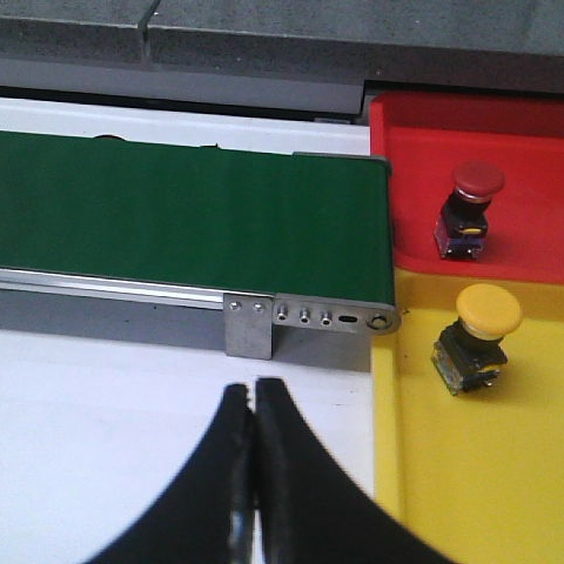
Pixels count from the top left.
Q1. Reading the photo as a north-up map, which of the red button near (481, 179) or the yellow button near (489, 308) would you reach first when walking in from its southern edge?
A1. the yellow button

Q2. If you index the photo as a matrix with rows counted from the top, does the yellow button near (489, 308) sit in an earlier row than the red button near (481, 179)?
A2. no

